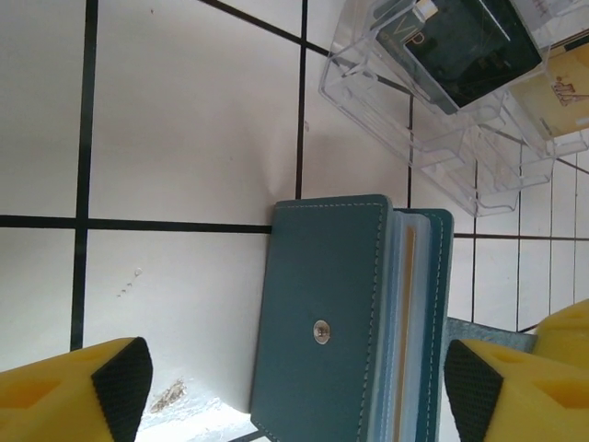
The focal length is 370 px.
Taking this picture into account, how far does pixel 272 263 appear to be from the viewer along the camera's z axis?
0.17m

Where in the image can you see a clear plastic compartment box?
[443,147]

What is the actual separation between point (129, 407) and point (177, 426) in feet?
0.26

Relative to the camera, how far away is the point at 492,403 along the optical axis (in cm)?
7.3

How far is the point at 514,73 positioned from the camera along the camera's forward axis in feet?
0.67

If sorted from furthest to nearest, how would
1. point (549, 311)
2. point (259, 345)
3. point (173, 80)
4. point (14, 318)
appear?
point (549, 311) → point (259, 345) → point (173, 80) → point (14, 318)

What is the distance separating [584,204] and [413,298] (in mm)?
553

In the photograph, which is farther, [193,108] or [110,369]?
[193,108]

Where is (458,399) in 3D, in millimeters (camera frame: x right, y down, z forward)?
(40, 43, 88)

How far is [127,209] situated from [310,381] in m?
0.10

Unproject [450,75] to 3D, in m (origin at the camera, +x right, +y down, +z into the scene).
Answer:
(0.089, -0.084, 0.205)

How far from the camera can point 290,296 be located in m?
0.16

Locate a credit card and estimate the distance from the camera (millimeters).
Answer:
(408, 304), 134 millimeters

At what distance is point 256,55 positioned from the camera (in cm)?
17.5

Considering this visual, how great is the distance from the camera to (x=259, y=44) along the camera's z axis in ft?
0.58

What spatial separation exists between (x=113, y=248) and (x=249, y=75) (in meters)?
0.10

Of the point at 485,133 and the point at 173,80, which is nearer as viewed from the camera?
the point at 173,80

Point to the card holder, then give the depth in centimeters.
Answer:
[330, 322], 13.8 centimeters

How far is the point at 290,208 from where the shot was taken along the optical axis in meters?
0.17

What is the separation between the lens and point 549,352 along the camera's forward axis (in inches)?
4.55
